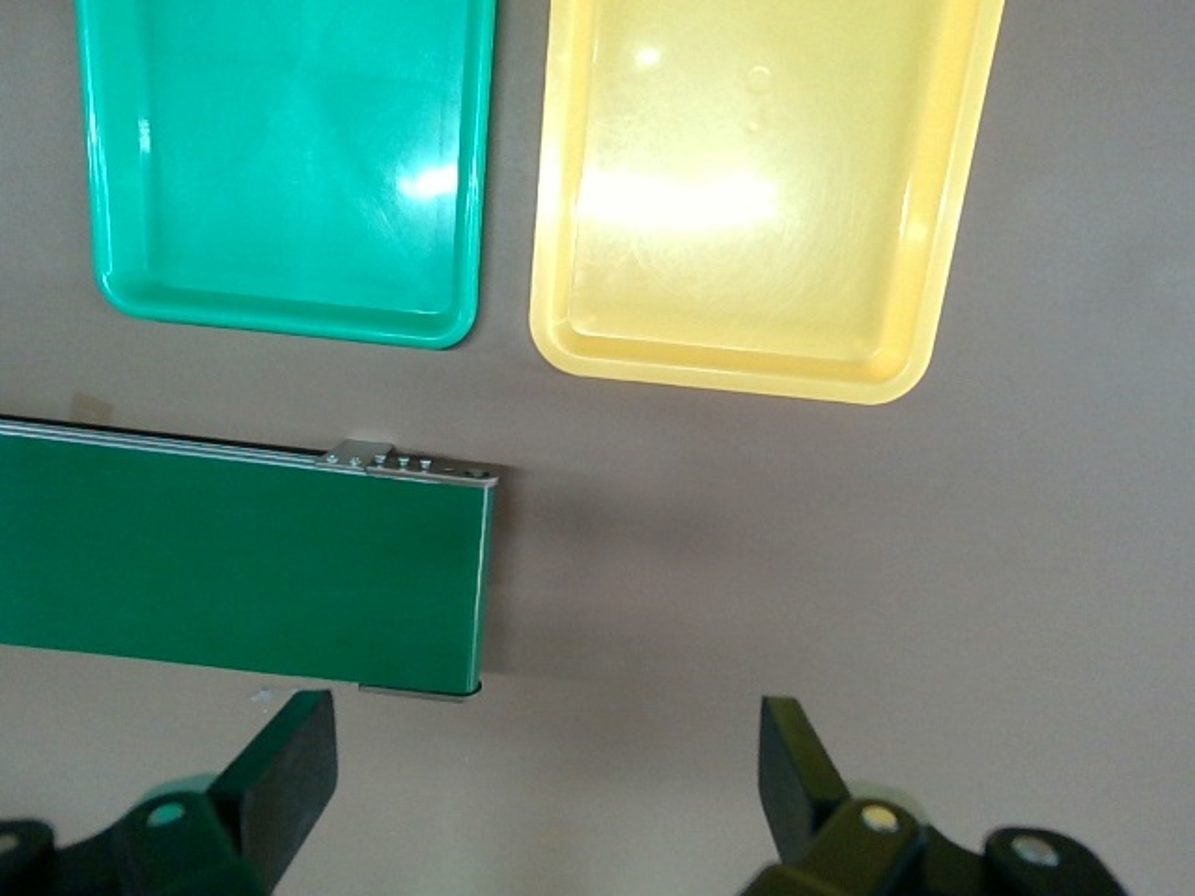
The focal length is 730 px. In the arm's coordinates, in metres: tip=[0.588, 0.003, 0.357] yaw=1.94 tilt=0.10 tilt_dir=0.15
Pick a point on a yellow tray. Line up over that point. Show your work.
Yellow tray: at (757, 159)
Going straight down, the gripper lands at: (592, 427)
Offset right in the image ≈ 0.111 m
Offset up in the image ≈ 0.178 m
Image right, in the arm's axes = (cos(yaw), sin(yaw)) = (cos(1.94), sin(1.94)) = (-0.361, 0.933)
Image up, in the arm's axes = (-sin(yaw), cos(yaw)) = (-0.933, -0.361)
Move = offset right × image right + offset up × image up = 0.111 × (-0.361, 0.933) + 0.178 × (-0.933, -0.361) = (-0.206, 0.039) m
New position = tip + move = (0.588, 0.003) + (-0.206, 0.039) = (0.382, 0.042) m
Length of the move = √((-0.206)² + 0.039²) = 0.210 m
Already lined up (within 0.02 m)? 0.210 ≥ 0.02, so no
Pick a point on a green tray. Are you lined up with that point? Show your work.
Green tray: at (288, 148)
Going straight down, the gripper lands at: (592, 427)
Offset right in the image ≈ -0.197 m
Offset up in the image ≈ 0.192 m
Image right, in the arm's axes = (cos(yaw), sin(yaw)) = (cos(1.94), sin(1.94)) = (-0.361, 0.933)
Image up, in the arm's axes = (-sin(yaw), cos(yaw)) = (-0.933, -0.361)
Move = offset right × image right + offset up × image up = -0.197 × (-0.361, 0.933) + 0.192 × (-0.933, -0.361) = (-0.108, -0.253) m
New position = tip + move = (0.588, 0.003) + (-0.108, -0.253) = (0.480, -0.250) m
Length of the move = √((-0.108)² + (-0.253)²) = 0.275 m
Lined up (within 0.02 m)? 0.275 ≥ 0.02, so no
